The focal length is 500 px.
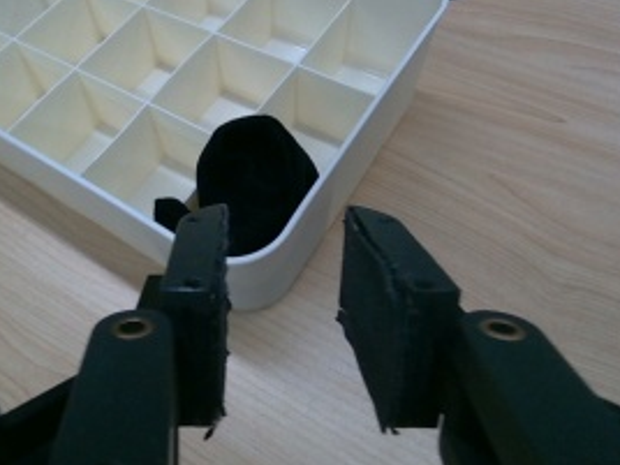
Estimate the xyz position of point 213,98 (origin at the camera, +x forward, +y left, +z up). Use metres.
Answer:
(0.326, 0.064, 0.089)

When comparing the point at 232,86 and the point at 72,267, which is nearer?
the point at 72,267

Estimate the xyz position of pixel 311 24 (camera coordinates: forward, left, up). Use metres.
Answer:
(0.333, 0.000, 0.139)

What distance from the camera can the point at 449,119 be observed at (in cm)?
32.1

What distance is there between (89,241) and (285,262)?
0.423 ft

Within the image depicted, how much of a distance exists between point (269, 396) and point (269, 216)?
0.086 metres

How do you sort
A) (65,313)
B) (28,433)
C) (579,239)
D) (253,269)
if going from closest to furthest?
(28,433), (253,269), (65,313), (579,239)

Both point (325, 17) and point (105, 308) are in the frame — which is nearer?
point (105, 308)

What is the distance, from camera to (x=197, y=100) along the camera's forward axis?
31.1cm

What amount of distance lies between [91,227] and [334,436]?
175 mm

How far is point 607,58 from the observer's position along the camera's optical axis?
344 mm

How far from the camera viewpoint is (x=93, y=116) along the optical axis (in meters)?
0.312

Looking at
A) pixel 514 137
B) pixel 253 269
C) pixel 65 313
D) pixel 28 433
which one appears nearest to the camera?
pixel 28 433

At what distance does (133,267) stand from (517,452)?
9.69 inches

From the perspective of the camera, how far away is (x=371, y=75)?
337 millimetres

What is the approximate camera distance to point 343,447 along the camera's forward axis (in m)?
0.231

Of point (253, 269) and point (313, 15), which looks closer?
point (253, 269)

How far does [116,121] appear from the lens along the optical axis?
1.013 feet

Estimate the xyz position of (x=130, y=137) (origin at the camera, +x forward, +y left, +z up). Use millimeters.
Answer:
(267, 100, 53)

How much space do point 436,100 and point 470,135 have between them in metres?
0.033

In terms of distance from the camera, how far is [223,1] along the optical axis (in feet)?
1.174

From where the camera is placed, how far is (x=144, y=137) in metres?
0.279

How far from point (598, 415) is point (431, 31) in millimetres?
231
